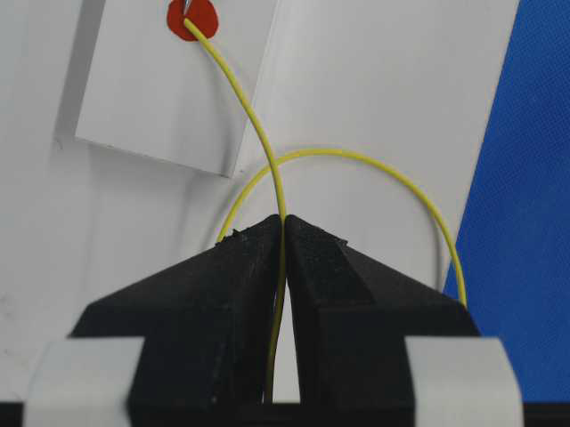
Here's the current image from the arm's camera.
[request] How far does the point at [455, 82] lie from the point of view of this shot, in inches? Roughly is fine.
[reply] That's 9 inches.
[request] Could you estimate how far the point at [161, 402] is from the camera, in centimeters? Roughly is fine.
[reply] Approximately 6 centimeters.
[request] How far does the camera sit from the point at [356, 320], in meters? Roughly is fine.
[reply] About 0.07 meters from the camera.
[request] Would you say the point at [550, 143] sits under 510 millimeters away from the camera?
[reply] Yes.
